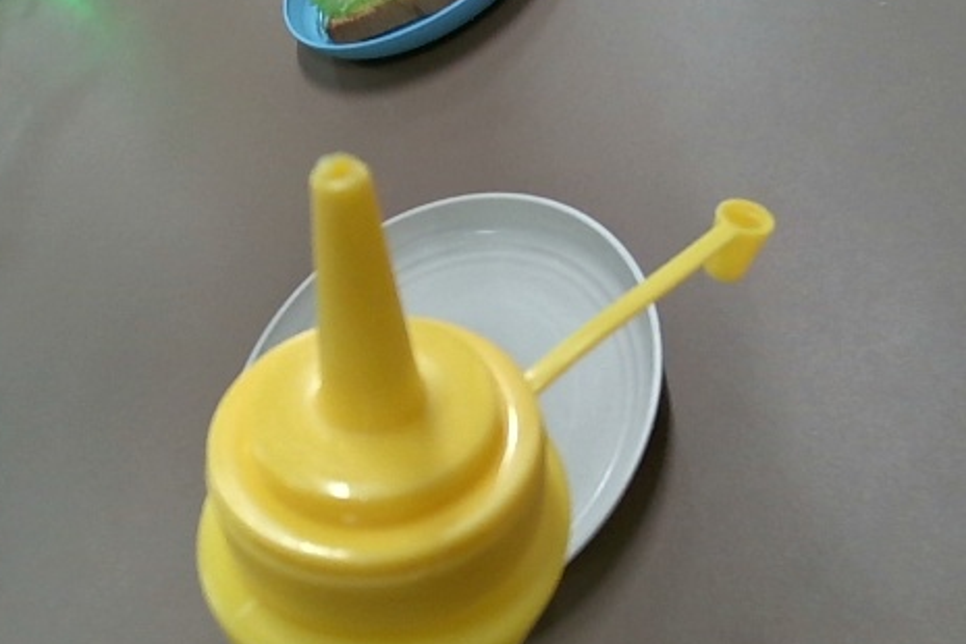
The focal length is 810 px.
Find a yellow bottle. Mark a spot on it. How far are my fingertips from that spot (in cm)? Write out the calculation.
Where the fingertips would meet: pixel (419, 634), depth ~ 16.4 cm
Yellow bottle: pixel (387, 520), depth ~ 8.2 cm
Forward = object depth - fingertip depth = 8.2 - 16.4 = -8.2 cm
Right of the fingertips ~ 0.2 cm
Down from the fingertips ~ -4.1 cm
Distance = sqrt(forward**2 + right**2 + down**2) = sqrt((-8.2)**2 + 0.2**2 + (-4.1)**2) = 9.2 cm
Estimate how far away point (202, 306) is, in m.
0.451
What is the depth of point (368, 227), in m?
0.080
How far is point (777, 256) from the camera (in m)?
0.316
